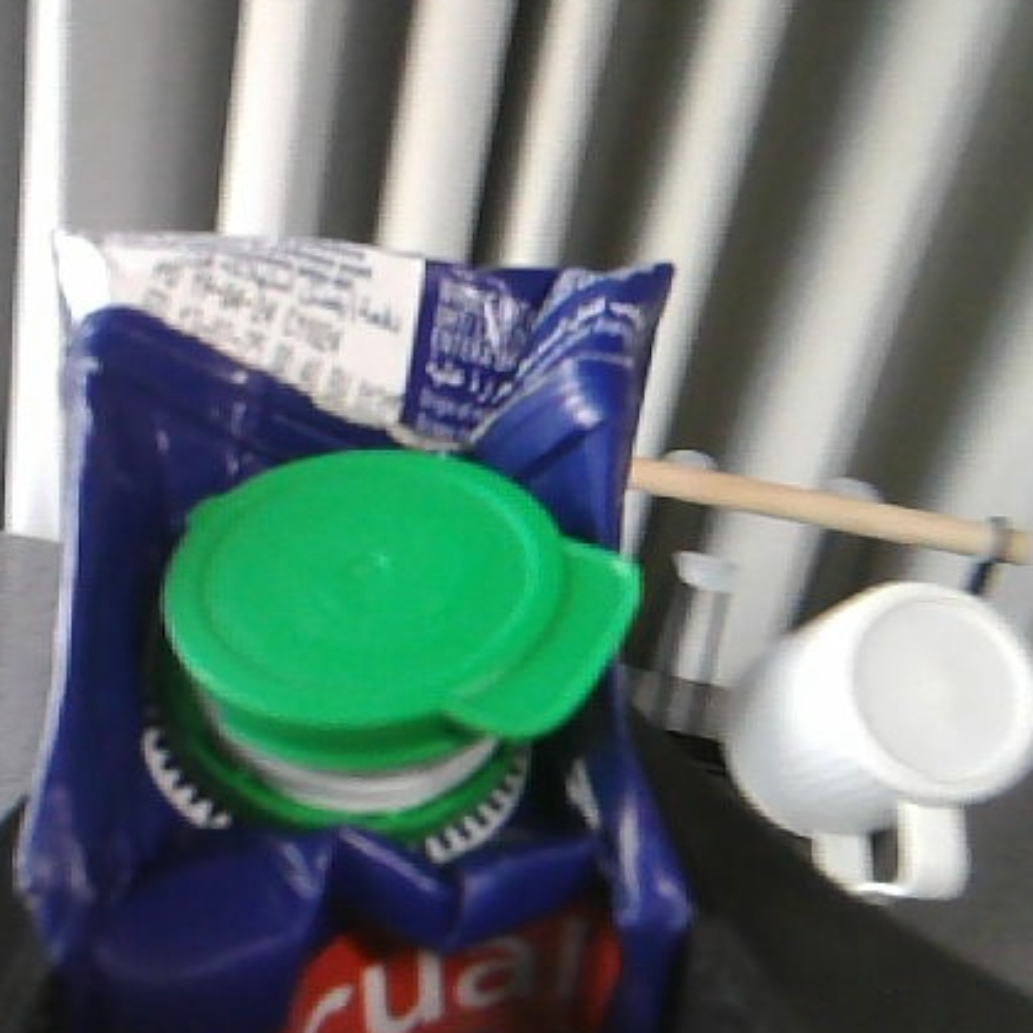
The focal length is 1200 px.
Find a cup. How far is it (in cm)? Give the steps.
Pixel: (896, 712)
Endpoints: (792, 632), (974, 801)
Apparent size = sqrt((974 - 792)^2 + (801 - 632)^2) = 248 px
Actual size: about 8.1 cm
Depth = focal length * actual size / apparent size = 1200 * 8.1 / 248 = 39.2 cm
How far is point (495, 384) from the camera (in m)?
0.102
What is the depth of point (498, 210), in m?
0.580
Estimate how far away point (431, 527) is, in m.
0.088
